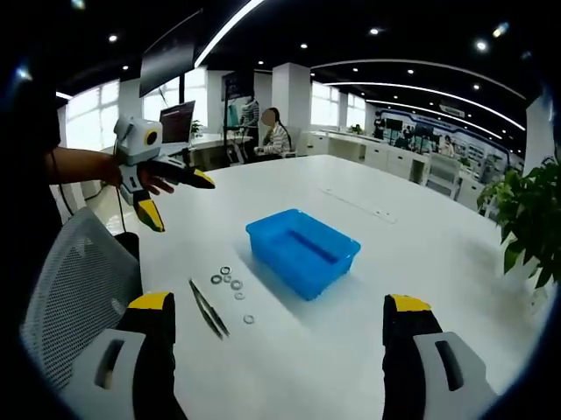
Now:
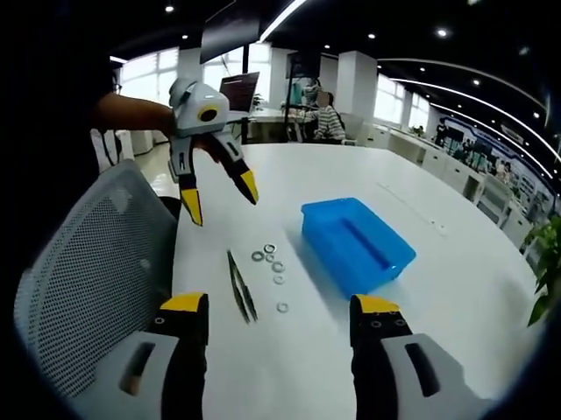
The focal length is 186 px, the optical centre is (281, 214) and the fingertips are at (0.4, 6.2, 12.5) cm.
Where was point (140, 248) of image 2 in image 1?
[110, 289]
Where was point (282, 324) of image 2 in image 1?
[251, 333]
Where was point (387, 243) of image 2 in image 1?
[332, 242]
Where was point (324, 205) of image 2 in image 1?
[267, 221]
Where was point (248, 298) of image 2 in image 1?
[216, 317]
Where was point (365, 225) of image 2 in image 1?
[309, 230]
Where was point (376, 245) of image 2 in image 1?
[322, 246]
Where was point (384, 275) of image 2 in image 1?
[333, 271]
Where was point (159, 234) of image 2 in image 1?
[125, 275]
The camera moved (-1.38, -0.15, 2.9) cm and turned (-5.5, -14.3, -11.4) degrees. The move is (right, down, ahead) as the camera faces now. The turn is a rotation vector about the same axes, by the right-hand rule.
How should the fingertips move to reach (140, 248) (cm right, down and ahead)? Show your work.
Match in image 1: (110, 289)
Lens distortion: too large to triangulate
Depth: about 21.5 cm
Right of the camera: about -21.0 cm
Down from the camera: about 5.0 cm
Offset = (right, down, depth) - fingertips = (-21.0, 5.0, 21.5) - (0.4, 6.2, 12.5) = (-21.4, -1.2, 9.0) cm
Between the fingers? no
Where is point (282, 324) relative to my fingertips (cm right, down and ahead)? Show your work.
Match in image 1: (251, 333)
Lens distortion: too large to triangulate
Depth: about 18.7 cm
Right of the camera: about 0.1 cm
Down from the camera: about 12.7 cm
Offset = (right, down, depth) - fingertips = (0.1, 12.7, 18.7) - (0.4, 6.2, 12.5) = (-0.3, 6.5, 6.2) cm
Between the fingers? no
